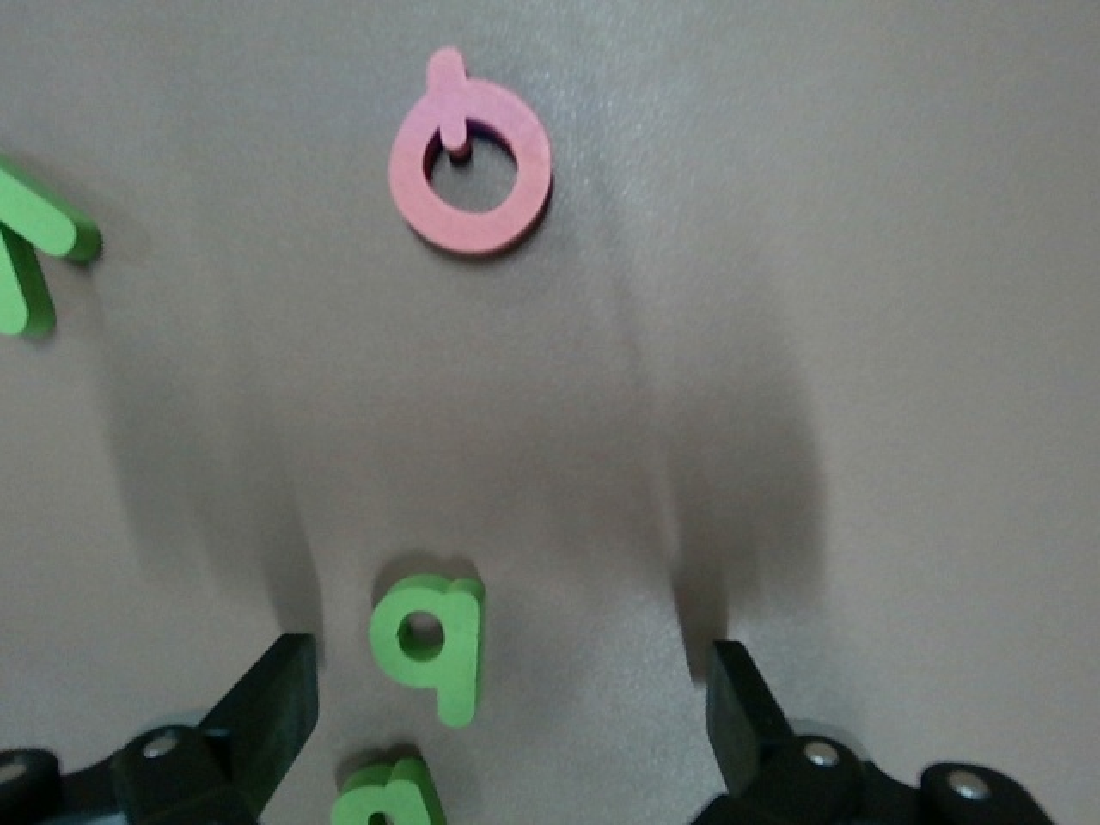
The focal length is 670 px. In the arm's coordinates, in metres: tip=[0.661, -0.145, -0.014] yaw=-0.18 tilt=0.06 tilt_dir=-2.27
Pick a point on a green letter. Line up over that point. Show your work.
Green letter: pixel (432, 635)
Where the gripper would land: (513, 671)
Gap right in the picture ≈ -0.018 m
Gap up in the picture ≈ 0.014 m
Picture right, in the arm's axes = (cos(yaw), sin(yaw)) = (cos(-0.18), sin(-0.18)) = (0.984, -0.179)
Picture up, in the arm's axes = (-sin(yaw), cos(yaw)) = (0.179, 0.984)
Move = gap right × picture right + gap up × picture up = -0.018 × (0.984, -0.179) + 0.014 × (0.179, 0.984) = (-0.015, 0.017) m
New position = tip + move = (0.661, -0.145) + (-0.015, 0.017) = (0.646, -0.128) m
Length of the move = √((-0.015)² + 0.017²) = 0.023 m
Lined up before moving (within 0.02 m)? 0.023 ≥ 0.02, so no
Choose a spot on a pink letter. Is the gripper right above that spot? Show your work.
Pink letter: pixel (470, 165)
Where the gripper would land: (513, 671)
Gap right in the picture ≈ -0.004 m
Gap up in the picture ≈ 0.118 m
Picture right, in the arm's axes = (cos(yaw), sin(yaw)) = (cos(-0.18), sin(-0.18)) = (0.984, -0.179)
Picture up, in the arm's axes = (-sin(yaw), cos(yaw)) = (0.179, 0.984)
Move = gap right × picture right + gap up × picture up = -0.004 × (0.984, -0.179) + 0.118 × (0.179, 0.984) = (0.017, 0.117) m
New position = tip + move = (0.661, -0.145) + (0.017, 0.117) = (0.678, -0.028) m
Length of the move = √(0.017² + 0.117²) = 0.118 m
Lined up (within 0.02 m)? 0.118 ≥ 0.02, so no
